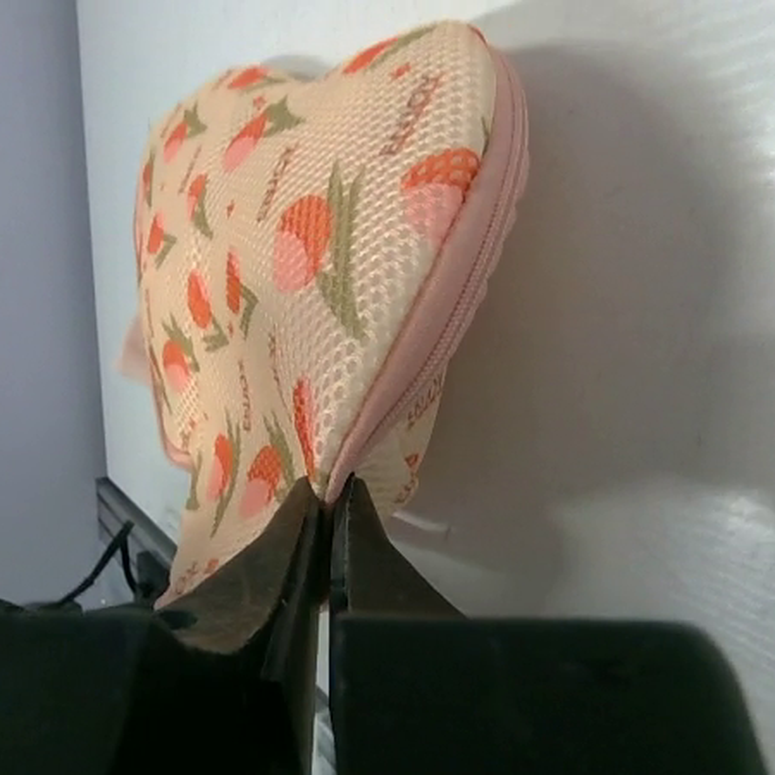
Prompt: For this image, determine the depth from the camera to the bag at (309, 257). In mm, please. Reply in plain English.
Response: It's 163 mm away.

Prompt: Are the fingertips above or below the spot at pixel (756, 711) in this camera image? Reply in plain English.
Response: The fingertips appear above the spot at pixel (756, 711) in the camera image.

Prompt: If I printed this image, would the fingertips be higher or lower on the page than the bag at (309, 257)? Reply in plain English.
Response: In the image, the fingertips appear lower than the bag at (309, 257).

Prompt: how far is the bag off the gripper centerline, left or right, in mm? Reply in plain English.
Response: About 7 mm to the left.

